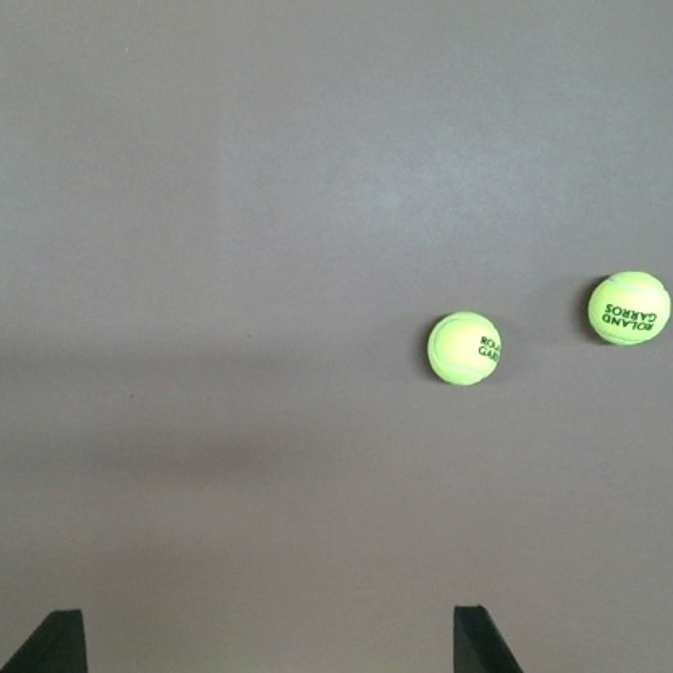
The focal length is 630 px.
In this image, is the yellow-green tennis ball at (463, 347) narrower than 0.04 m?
nope
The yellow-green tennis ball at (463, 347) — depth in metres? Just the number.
0.57
